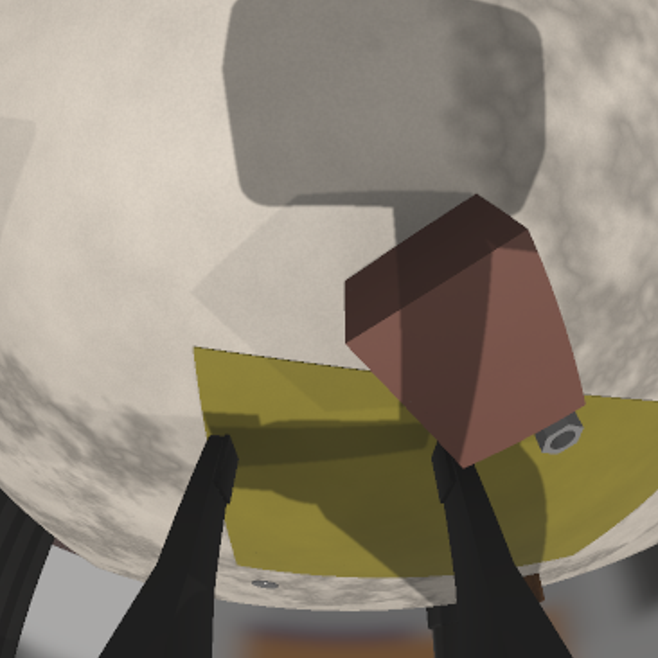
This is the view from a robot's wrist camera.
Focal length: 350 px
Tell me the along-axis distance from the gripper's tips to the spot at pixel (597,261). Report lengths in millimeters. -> 7 millimeters
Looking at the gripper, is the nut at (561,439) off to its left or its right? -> right
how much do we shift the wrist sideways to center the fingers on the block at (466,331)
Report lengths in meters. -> right: 0.023 meters
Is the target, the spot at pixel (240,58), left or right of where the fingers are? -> left
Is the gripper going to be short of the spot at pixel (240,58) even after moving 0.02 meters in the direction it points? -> no
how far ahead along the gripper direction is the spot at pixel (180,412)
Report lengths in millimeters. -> 8 millimeters
